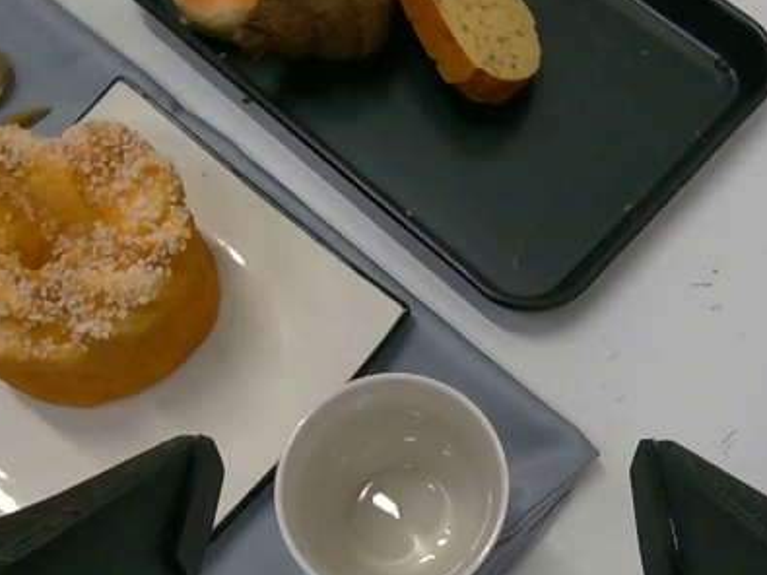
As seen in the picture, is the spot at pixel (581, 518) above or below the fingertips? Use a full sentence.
In the picture, the spot at pixel (581, 518) is below the fingertips.

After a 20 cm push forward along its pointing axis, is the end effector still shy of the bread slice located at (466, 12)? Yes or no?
Yes

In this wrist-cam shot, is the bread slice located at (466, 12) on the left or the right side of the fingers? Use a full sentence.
Compared with the jaws, the bread slice located at (466, 12) is off to the right.

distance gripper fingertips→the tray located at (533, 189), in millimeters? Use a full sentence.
The separation between the fingertips and the tray located at (533, 189) measures 303 mm.

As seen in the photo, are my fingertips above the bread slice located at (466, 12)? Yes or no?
No.

